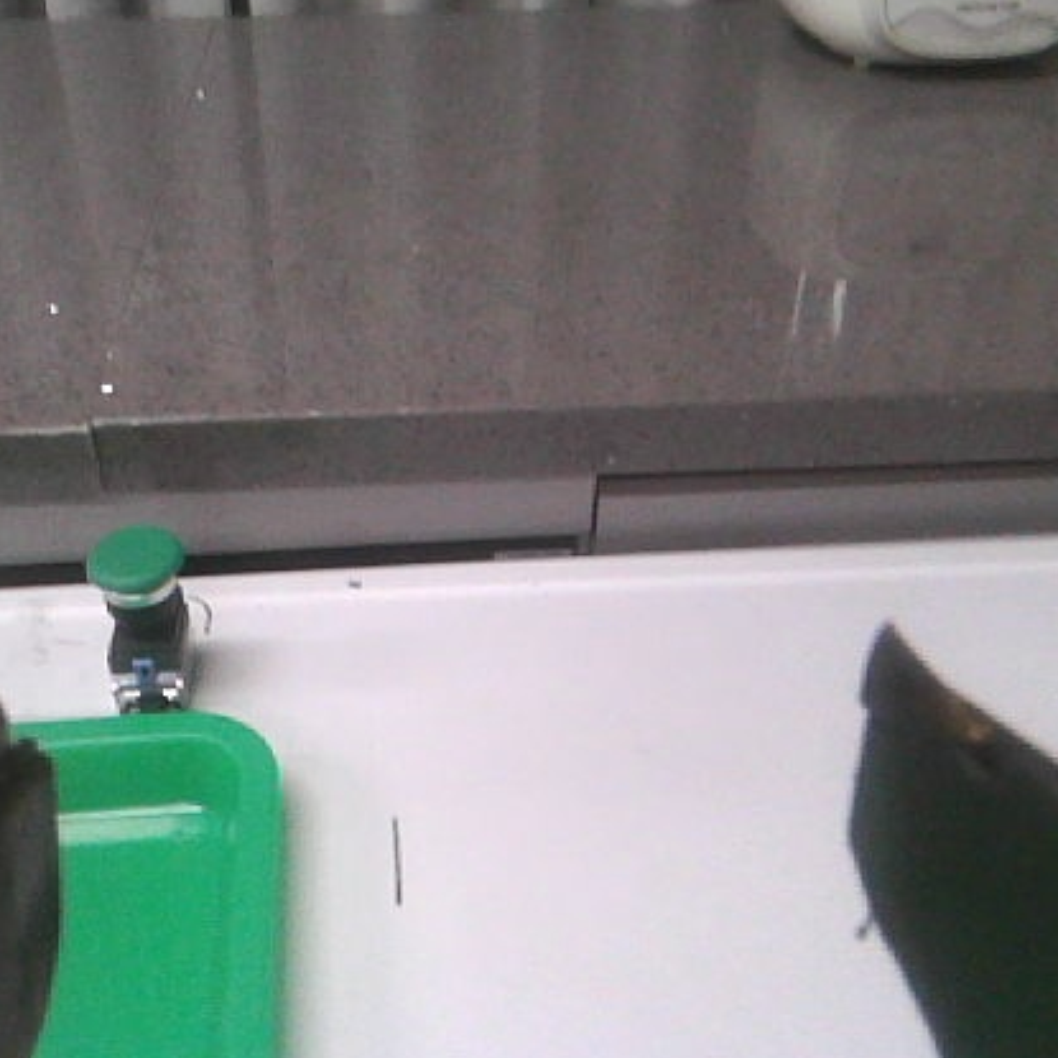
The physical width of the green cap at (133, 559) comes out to 0.038 metres.
